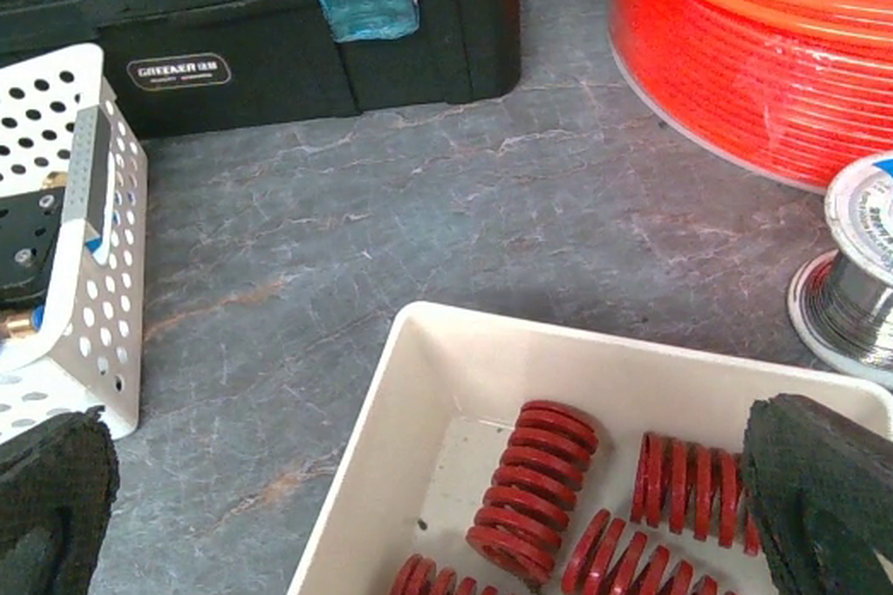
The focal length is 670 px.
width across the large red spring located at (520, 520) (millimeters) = 27
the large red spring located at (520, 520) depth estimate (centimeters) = 20.8
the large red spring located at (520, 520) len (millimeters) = 57
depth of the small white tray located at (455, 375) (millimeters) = 243
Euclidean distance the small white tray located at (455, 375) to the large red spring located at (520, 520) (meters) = 0.054
